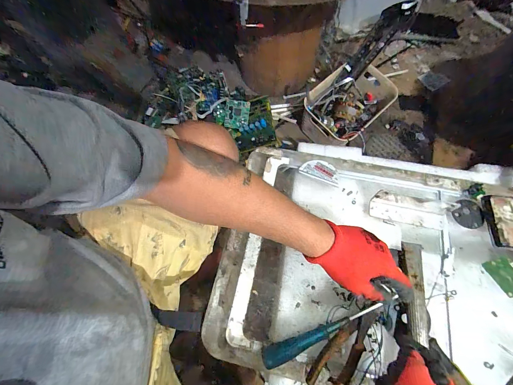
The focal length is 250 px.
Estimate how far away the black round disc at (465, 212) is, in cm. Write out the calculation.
Opposite edges: (451, 214), (483, 214)
Physical size ≈ 5.9 cm
Apparent size = 483 - 451 = 32 px
Depth = focal length * physical size / apparent size = 250 * 5.9 / 32 = 46.1 cm
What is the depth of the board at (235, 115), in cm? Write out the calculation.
Opposite edges: (236, 100), (236, 128)
Physical size ≈ 10.1 cm
Apparent size = 128 - 100 = 28 px
Depth = focal length * physical size / apparent size = 250 * 10.1 / 28 = 90.2 cm
